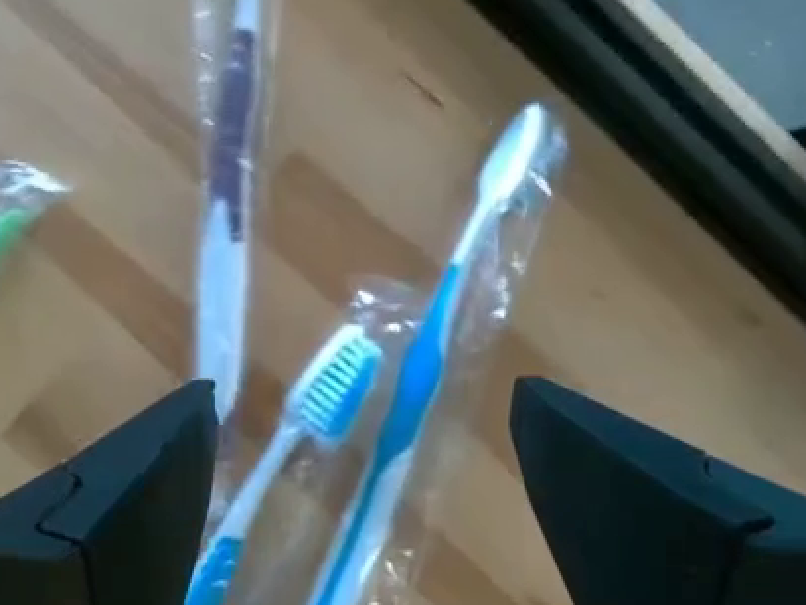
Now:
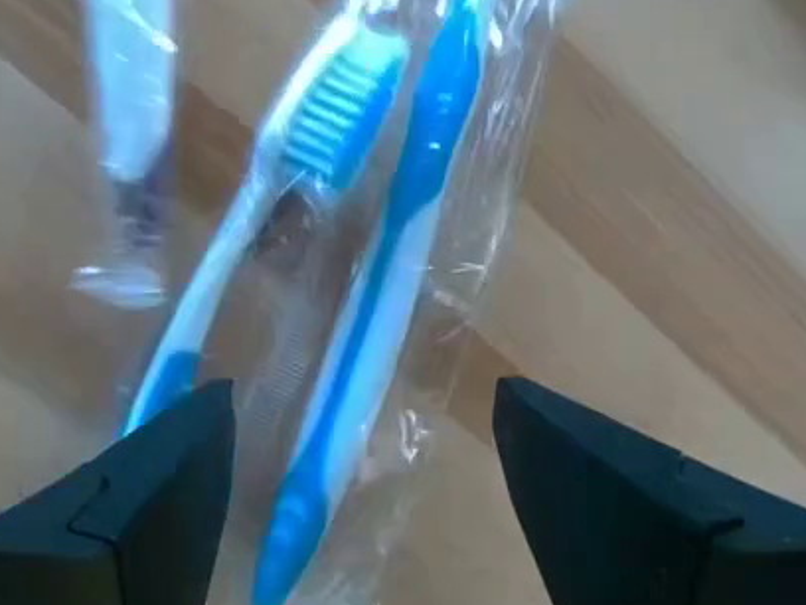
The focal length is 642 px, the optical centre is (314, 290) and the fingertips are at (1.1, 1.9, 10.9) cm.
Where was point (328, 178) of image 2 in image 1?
[325, 433]
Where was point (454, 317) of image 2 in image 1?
[421, 520]
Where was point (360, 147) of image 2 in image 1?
[350, 411]
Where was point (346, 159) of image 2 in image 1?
[339, 419]
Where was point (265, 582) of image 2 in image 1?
out of view
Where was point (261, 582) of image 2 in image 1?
out of view
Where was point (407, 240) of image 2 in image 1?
[391, 469]
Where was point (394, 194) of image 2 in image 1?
[381, 440]
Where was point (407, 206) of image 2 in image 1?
[391, 448]
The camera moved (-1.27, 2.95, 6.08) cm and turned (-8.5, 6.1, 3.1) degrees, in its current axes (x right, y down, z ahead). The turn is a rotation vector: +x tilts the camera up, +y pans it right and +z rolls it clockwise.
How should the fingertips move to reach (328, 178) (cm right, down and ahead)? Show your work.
Match in image 1: (325, 433)
Lens distortion: small
With the camera's turn undone = (325, 433) rotated by (8.5, -6.1, -3.1) degrees = (262, 337)
Shift in y = 337 - 178 = 159 px
Pixels from centre = 337 - 290 = 47 px
Depth = (focal length * move down - pixels from centre * move ahead) / shift = (642 * 2.95 - 47 * 6.08) / 159 = (1893.9 - 285.76) / 159 = 1608.14 / 159 = 10.1 cm
Right of the camera = (x - centre x) * depth / focal length = (328 - 314) * 10.1 / 642 = 0.2 cm
Down from the camera = (y - centre y) * depth / focal length = (178 - 290) * 10.1 / 642 = -1.8 cm
Offset = (right, down, depth) - fingertips = (0.2, -1.8, 10.1) - (1.1, 1.9, 10.9) = (-0.9, -3.7, -0.8) cm
Is that point where the fingertips would close? no
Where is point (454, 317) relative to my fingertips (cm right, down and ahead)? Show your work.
Match in image 1: (421, 520)
Lens distortion: small
With the camera's turn undone = (421, 520) rotated by (8.5, -6.1, -3.1) degrees = (358, 411)
Shift in x = 358 - 454 = -96 px
Pixels from centre = 358 - 314 = 44 px
Depth = (focal length * move right - pixels from centre * move ahead) / shift = (642 * (-1.27) - 44 * 6.08) / (-96) = (-815.34 - 267.52) / (-96) = -1082.86 / (-96) = 11.3 cm
Right of the camera = (x - centre x) * depth / focal length = (454 - 314) * 11.3 / 642 = 2.5 cm
Down from the camera = (y - centre y) * depth / focal length = (317 - 290) * 11.3 / 642 = 0.5 cm
Offset = (right, down, depth) - fingertips = (2.5, 0.5, 11.3) - (1.1, 1.9, 10.9) = (1.4, -1.4, 0.4) cm
Is that point where the fingertips would close? maybe
